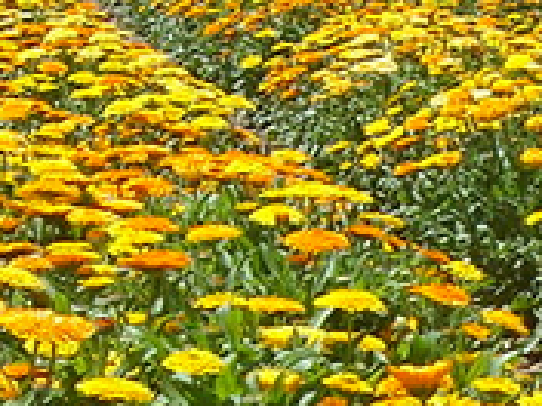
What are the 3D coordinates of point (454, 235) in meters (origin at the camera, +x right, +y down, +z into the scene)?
(0.57, 0.10, 5.72)

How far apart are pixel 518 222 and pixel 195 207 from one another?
1077mm

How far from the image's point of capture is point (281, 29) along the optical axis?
916 cm

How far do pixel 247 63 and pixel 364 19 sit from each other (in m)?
0.60

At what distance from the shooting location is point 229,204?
17.4 ft

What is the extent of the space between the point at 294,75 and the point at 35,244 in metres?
3.05

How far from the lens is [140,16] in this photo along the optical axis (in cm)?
1135

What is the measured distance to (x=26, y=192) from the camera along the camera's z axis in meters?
4.79

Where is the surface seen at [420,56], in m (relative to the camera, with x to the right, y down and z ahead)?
(0.60, -0.58, 7.36)

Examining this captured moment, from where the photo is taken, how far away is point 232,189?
214 inches

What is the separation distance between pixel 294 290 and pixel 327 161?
100 inches

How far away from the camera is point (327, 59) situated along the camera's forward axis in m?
7.72

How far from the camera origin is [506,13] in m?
9.44

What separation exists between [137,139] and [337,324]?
2.10m

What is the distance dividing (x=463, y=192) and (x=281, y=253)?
112 cm

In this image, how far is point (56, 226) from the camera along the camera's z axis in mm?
5062

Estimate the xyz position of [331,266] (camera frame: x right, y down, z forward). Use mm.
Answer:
(152, 158, 4646)

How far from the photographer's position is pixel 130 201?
469cm

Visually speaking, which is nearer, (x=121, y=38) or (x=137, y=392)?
(x=137, y=392)
